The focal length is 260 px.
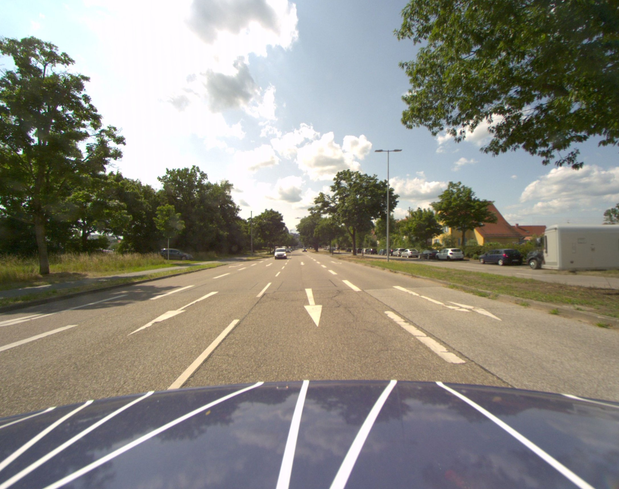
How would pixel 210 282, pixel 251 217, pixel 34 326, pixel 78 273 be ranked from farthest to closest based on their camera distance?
pixel 251 217 → pixel 78 273 → pixel 210 282 → pixel 34 326

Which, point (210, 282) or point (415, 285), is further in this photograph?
point (210, 282)

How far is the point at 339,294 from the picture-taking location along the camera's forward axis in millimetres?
9301

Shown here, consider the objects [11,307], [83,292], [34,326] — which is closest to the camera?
[34,326]

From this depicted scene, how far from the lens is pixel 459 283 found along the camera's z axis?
1022cm

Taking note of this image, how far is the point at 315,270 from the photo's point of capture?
763 inches

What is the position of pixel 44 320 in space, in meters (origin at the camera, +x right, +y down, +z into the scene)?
(-7.02, 2.01, 6.71)

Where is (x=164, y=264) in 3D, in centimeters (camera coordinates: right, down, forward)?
(-1463, 206, 2579)

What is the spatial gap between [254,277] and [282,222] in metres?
50.4

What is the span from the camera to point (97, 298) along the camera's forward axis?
32.3 ft

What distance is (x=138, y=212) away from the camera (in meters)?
33.1

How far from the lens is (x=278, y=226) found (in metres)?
66.2

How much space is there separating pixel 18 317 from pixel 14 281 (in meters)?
7.87

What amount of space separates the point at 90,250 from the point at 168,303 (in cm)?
3220

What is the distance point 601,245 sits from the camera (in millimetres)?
15158

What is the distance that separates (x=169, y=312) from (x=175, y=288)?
5.38 metres

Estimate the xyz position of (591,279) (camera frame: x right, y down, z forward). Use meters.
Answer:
(14.52, 1.82, 13.44)

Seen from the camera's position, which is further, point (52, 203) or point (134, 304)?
point (52, 203)

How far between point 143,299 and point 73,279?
30.5ft

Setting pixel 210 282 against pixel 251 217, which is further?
pixel 251 217

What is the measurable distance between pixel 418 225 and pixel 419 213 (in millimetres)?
2126

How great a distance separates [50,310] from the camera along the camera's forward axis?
26.1 ft

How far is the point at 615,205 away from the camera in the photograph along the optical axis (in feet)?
54.1
